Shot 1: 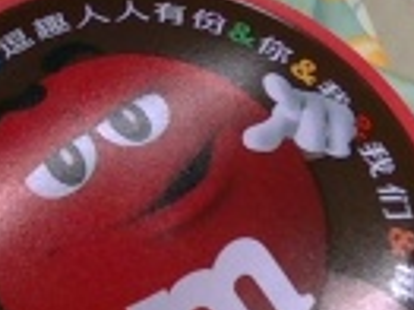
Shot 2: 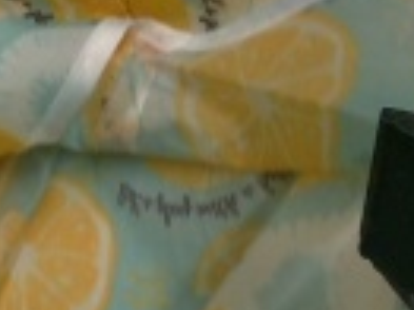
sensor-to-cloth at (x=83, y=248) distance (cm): 17.9
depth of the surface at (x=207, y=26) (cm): 19.0
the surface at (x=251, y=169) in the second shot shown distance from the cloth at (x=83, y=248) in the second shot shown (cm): 4.7
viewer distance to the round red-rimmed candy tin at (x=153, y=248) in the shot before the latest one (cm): 7.2
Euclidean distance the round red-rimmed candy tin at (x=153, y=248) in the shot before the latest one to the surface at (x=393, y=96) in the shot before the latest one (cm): 3.4
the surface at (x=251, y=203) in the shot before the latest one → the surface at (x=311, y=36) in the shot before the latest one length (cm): 2.2
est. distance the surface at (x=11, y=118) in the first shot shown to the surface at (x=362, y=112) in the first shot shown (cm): 4.0
